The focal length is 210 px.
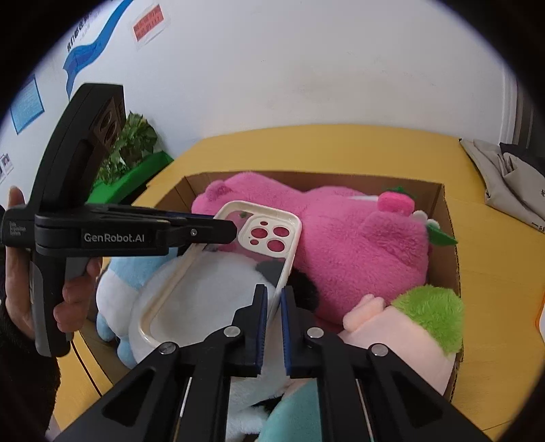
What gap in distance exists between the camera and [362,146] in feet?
1.589

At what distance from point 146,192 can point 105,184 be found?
31.50 inches

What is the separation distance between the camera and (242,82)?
0.630 meters

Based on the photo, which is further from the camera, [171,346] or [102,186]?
[102,186]

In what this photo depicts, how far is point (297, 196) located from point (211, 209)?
9.7cm

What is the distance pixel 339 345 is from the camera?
0.229 feet

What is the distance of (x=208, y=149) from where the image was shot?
74.7 cm

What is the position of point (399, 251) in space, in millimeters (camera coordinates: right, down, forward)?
(87, 11, 125)

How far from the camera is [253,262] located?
0.516ft

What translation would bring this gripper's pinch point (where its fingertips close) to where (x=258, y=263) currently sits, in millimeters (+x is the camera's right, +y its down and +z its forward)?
(-12, -15, 28)

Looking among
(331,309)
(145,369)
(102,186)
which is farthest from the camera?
(102,186)

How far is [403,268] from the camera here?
127 mm

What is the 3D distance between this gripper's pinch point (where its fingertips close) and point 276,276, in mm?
19

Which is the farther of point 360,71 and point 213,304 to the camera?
point 360,71

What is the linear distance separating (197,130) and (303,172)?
0.826 metres

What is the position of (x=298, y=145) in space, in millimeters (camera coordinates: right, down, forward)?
(72, -258, 560)

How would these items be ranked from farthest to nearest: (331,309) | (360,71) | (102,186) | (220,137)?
(102,186), (220,137), (360,71), (331,309)

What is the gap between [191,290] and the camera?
0.135m

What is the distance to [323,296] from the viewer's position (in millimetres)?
157

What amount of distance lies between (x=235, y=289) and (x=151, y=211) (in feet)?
0.344

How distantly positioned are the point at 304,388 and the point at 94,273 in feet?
0.529

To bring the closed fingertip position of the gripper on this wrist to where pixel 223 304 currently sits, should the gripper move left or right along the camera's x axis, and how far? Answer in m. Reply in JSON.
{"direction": "left", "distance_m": 0.033}

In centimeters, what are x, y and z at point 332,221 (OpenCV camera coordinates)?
(4.8, -1.2, 16.5)

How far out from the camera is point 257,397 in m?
0.111

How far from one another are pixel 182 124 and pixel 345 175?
94.5 centimetres

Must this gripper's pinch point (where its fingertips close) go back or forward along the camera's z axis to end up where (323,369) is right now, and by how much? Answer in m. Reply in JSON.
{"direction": "back", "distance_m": 0.070}
